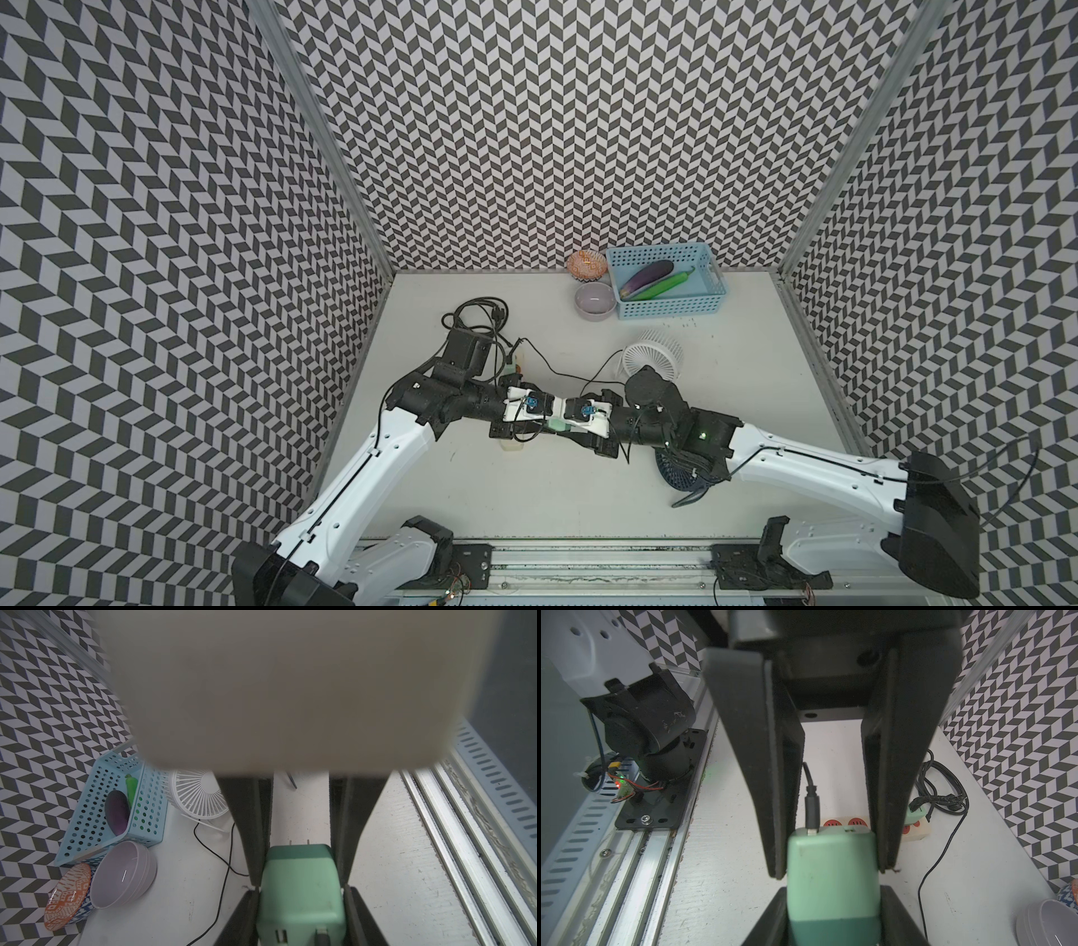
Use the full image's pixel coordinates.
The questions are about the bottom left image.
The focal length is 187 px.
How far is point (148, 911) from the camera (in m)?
0.367
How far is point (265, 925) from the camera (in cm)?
7.2
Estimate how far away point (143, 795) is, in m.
0.418
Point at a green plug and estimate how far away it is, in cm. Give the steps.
Position in the image: (301, 900)
Opposite edges: (260, 895), (342, 895)
Span in the image = 342 − 260 = 82 px
Real span ≈ 3.4 cm
Depth = focal length × real span ÷ span in the image = 187 × 3.4 ÷ 82 = 7.8 cm
